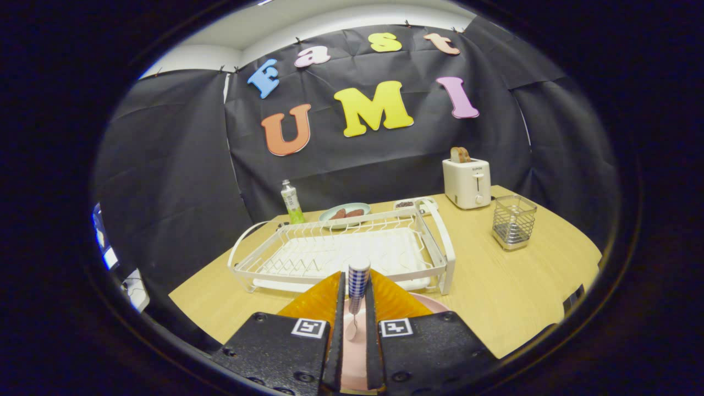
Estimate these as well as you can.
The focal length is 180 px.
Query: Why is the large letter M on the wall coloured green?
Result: The large letter M is actually yellow, not green.
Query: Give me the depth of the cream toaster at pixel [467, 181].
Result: The cream toaster at pixel [467, 181] sits about 0.471 metres away.
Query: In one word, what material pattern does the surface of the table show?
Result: Woodgrain
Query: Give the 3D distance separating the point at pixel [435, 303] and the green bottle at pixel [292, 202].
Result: Roughly 0.592 metres.
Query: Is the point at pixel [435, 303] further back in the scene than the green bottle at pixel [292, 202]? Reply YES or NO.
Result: NO.
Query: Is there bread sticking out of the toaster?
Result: Yes, there is.
